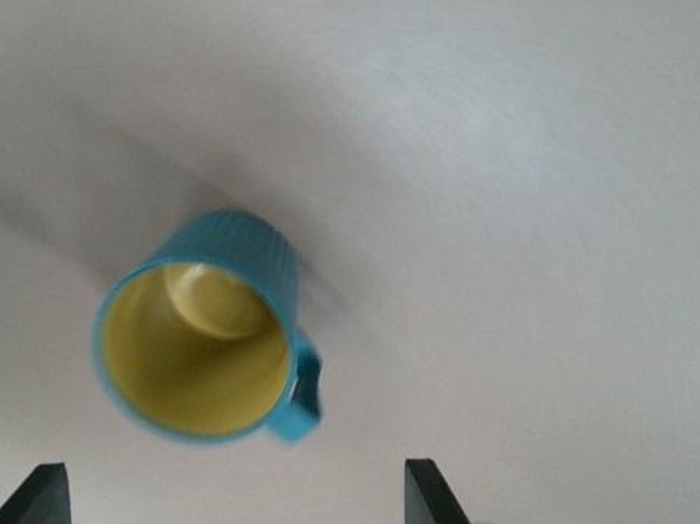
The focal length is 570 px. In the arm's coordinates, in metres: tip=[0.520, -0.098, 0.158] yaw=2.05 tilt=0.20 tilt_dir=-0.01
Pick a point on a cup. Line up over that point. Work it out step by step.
Cup: at (204, 355)
Spot straight below the gripper: (278, 290)
Offset right in the picture ~ -0.038 m
Offset up in the picture ~ -0.027 m
Picture right, in the arm's axes = (cos(yaw), sin(yaw)) = (cos(2.05), sin(2.05)) = (-0.461, 0.887)
Picture up, in the arm's axes = (-sin(yaw), cos(yaw)) = (-0.887, -0.461)
Move = offset right * picture right + offset up * picture up = -0.038 * (-0.461, 0.887) + (-0.027) * (-0.887, -0.461) = (0.041, -0.021) m
Target = tip + move = (0.520, -0.098) + (0.041, -0.021) = (0.561, -0.119) m
Distance to move = sqrt(0.041**2 + (-0.021)**2) = 0.046 m
Lined up before moving (within 0.02 m)? 0.046 >= 0.02, so no
